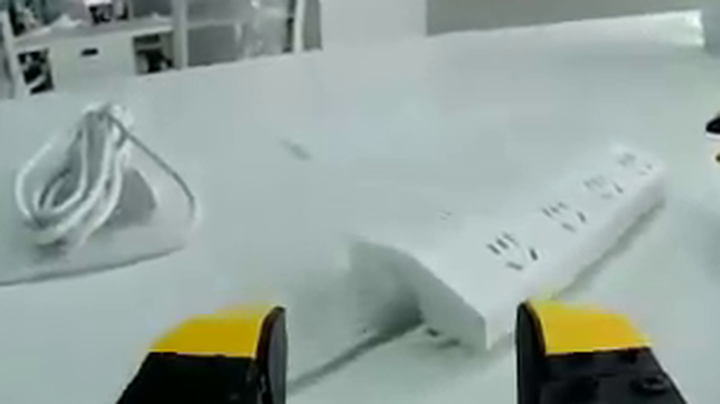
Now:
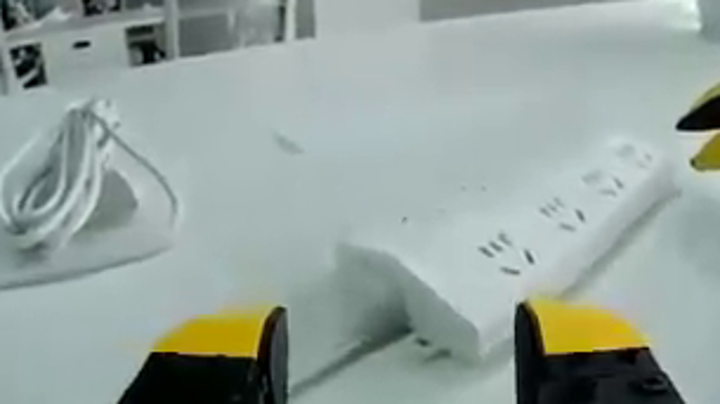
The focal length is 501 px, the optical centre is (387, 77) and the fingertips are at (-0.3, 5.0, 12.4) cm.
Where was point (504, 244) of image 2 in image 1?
[509, 242]
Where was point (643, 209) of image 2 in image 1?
[643, 212]
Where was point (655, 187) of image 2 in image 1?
[653, 193]
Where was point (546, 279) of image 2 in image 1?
[548, 277]
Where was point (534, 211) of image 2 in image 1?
[537, 213]
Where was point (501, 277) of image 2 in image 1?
[507, 272]
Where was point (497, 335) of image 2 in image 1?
[503, 327]
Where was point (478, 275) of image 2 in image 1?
[485, 270]
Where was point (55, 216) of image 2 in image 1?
[75, 213]
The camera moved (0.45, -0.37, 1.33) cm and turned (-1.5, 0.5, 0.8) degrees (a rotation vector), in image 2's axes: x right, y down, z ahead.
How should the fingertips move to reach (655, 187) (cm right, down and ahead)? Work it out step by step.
Match in image 1: (653, 193)
Lens distortion: large, but it mostly cancels out here
Without the rotation = (653, 193) rotated by (1.5, -0.5, -0.8) degrees = (647, 175)
Parallax in y = 175 - 187 = -12 px
Pixels from centre = 175 - 77 = 98 px
Depth = (focal length * move down - pixels from centre * move ahead) / parallax = (501 * (-0.37) - 98 * 1.33) / (-12) = (-185.37 - 130.34) / (-12) = -315.71 / (-12) = 26.3 cm
Right of the camera ≈ 16.0 cm
Down from the camera ≈ 6.5 cm
Offset = (right, down, depth) - fingertips = (16.0, 6.5, 26.3) - (-0.3, 5.0, 12.4) = (16.3, 1.5, 13.9) cm
Would the fingertips close on that exact spot? no
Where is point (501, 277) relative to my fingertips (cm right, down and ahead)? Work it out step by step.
Match in image 1: (507, 272)
Lens distortion: large, but it mostly cancels out here
Without the rotation = (507, 272) rotated by (1.5, -0.5, -0.8) degrees = (504, 255)
Parallax in y = 255 - 277 = -22 px
Pixels from centre = 255 - 77 = 178 px
Depth = (focal length * move down - pixels from centre * move ahead) / parallax = (501 * (-0.37) - 178 * 1.33) / (-22) = (-185.37 - 236.74) / (-22) = -422.11 / (-22) = 19.2 cm
Right of the camera ≈ 4.7 cm
Down from the camera ≈ 8.3 cm
Offset = (right, down, depth) - fingertips = (4.7, 8.3, 19.2) - (-0.3, 5.0, 12.4) = (5.0, 3.3, 6.8) cm
Would the fingertips close on that exact spot? no
